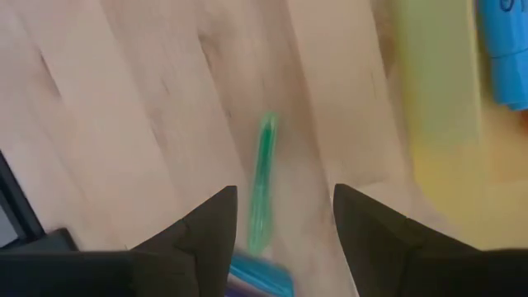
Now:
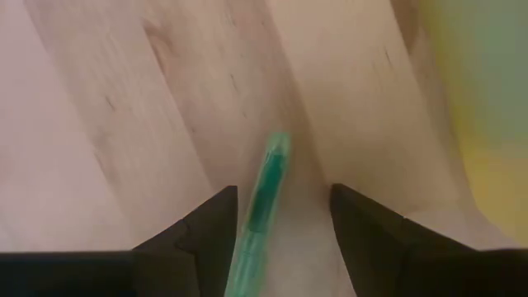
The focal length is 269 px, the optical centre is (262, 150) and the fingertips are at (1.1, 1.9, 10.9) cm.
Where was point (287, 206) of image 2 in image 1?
[286, 159]
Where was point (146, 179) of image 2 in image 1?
[189, 147]
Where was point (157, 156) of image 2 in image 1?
[199, 130]
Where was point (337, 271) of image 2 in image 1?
[322, 216]
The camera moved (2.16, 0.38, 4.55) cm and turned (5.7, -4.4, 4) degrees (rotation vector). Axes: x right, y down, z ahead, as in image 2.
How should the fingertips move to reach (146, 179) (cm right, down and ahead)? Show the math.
Match in image 1: (189, 147)
Lens distortion: small
Corrected for the turn = (189, 147) rotated by (-5.7, 4.4, -4) degrees = (211, 178)
Shift in x = 211 - 146 = 65 px
Pixels from centre = 211 - 262 = -51 px
Depth = (focal length * move right - pixels from centre * move ahead) / shift = (269 * 2.16 - (-51) * 4.55) / 65 = (581.04 - (-232.05)) / 65 = 813.09 / 65 = 12.5 cm
Right of the camera = (x - centre x) * depth / focal length = (146 - 262) * 12.5 / 269 = -5.4 cm
Down from the camera = (y - centre y) * depth / focal length = (179 - 150) * 12.5 / 269 = 1.3 cm
Offset = (right, down, depth) - fingertips = (-5.4, 1.3, 12.5) - (1.1, 1.9, 10.9) = (-6.5, -0.6, 1.6) cm
Is that point where the fingertips would close? no
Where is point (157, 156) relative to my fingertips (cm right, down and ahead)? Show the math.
Match in image 1: (199, 130)
Lens distortion: small
Corrected for the turn = (199, 130) rotated by (-5.7, 4.4, -4) degrees = (220, 161)
Shift in x = 220 - 157 = 63 px
Pixels from centre = 220 - 262 = -42 px
Depth = (focal length * move right - pixels from centre * move ahead) / shift = (269 * 2.16 - (-42) * 4.55) / 63 = (581.04 - (-191.1)) / 63 = 772.14 / 63 = 12.3 cm
Right of the camera = (x - centre x) * depth / focal length = (157 - 262) * 12.3 / 269 = -4.8 cm
Down from the camera = (y - centre y) * depth / focal length = (156 - 150) * 12.3 / 269 = 0.3 cm
Offset = (right, down, depth) - fingertips = (-4.8, 0.3, 12.3) - (1.1, 1.9, 10.9) = (-5.9, -1.6, 1.4) cm
Is that point where the fingertips would close? no
